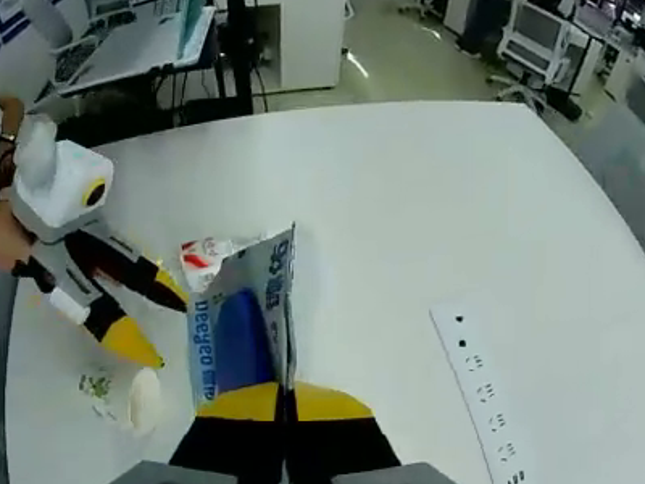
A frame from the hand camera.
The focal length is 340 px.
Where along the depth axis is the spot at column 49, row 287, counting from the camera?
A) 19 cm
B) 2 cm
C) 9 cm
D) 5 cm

A

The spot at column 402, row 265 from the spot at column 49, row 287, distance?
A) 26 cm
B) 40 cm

B

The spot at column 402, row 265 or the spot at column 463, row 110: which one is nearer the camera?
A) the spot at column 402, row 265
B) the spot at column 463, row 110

A

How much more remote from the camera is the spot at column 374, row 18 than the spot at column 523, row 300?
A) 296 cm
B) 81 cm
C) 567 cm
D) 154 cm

A

